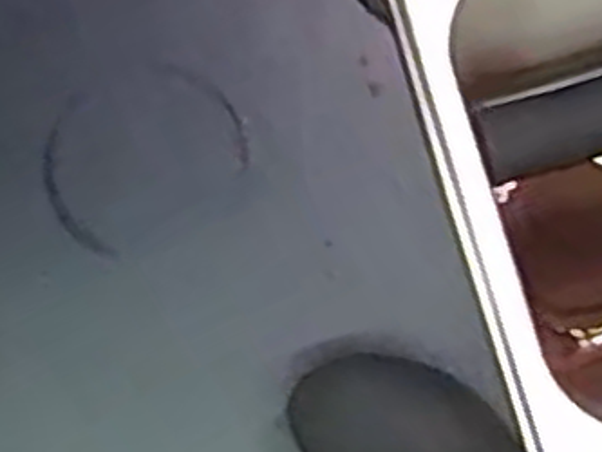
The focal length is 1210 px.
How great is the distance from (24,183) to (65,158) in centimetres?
1.5

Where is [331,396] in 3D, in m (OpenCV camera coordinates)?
(0.008, 0.045, 0.325)

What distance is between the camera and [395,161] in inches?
14.52

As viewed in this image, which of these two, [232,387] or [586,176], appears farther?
[586,176]

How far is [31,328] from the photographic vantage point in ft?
1.21

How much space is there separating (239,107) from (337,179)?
38 mm

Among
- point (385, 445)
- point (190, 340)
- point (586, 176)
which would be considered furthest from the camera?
point (586, 176)

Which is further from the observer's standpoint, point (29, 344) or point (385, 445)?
point (29, 344)

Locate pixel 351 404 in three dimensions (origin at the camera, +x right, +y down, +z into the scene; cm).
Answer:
(1.3, 4.7, 32.4)

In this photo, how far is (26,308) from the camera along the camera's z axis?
1.209ft

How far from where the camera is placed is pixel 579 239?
483 millimetres

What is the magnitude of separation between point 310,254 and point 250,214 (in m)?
0.02

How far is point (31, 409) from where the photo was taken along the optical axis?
1.192 ft

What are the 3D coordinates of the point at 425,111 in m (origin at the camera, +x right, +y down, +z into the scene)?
(0.038, -0.035, 0.369)

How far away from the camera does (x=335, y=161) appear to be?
1.213ft

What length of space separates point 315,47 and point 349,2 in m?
0.02

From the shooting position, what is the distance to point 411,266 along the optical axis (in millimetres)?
364

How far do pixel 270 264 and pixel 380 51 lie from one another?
0.07 meters

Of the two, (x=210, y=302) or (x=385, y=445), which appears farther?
(x=210, y=302)

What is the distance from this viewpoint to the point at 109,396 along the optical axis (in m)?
0.36

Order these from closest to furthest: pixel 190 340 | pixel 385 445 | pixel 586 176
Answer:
pixel 385 445 < pixel 190 340 < pixel 586 176

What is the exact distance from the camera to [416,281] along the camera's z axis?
364 millimetres
